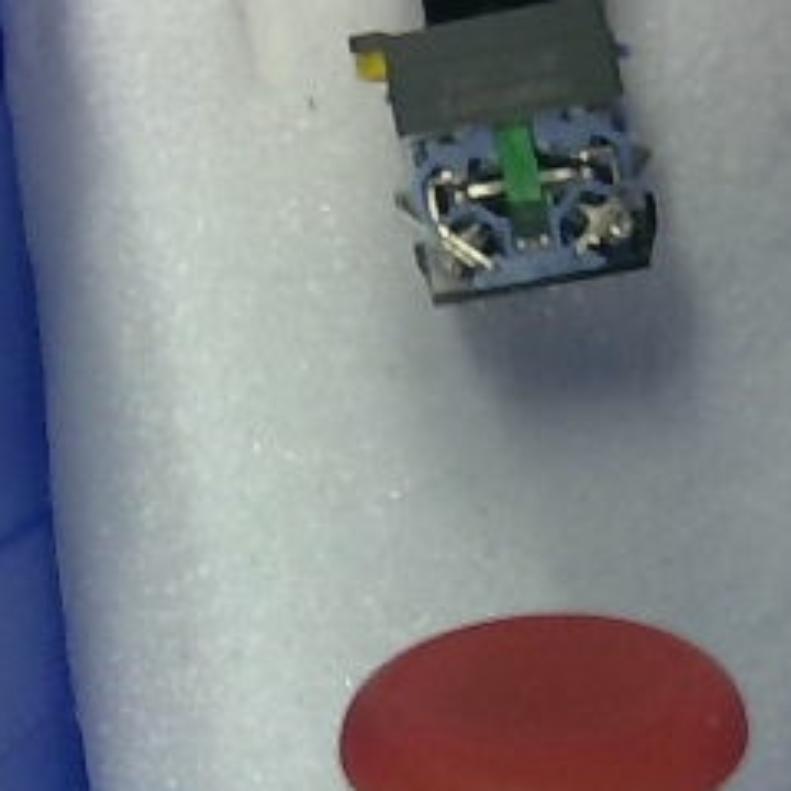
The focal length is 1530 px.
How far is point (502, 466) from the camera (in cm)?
26.0
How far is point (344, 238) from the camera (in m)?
0.253
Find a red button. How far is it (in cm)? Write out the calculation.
Position in the image: (552, 736)
Edges: (341, 741), (746, 741)
Apparent span = 746 - 341 = 405 px
Physical span ≈ 3.8 cm
Depth = focal length · physical span / apparent span = 1530 · 3.8 / 405 = 14.4 cm
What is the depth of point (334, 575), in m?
0.265
